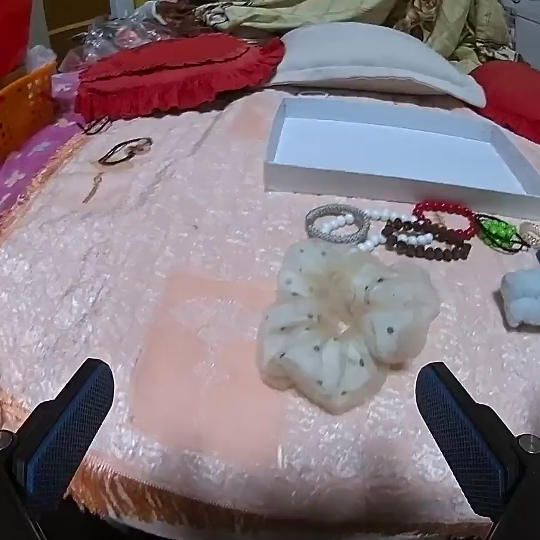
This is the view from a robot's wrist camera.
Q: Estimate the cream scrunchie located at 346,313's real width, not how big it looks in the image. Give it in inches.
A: 3.7
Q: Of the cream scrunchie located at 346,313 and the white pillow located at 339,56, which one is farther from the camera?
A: white pillow
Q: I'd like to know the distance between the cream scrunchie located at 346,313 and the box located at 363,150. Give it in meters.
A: 0.280
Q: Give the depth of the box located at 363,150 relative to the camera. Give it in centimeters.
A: 42.9
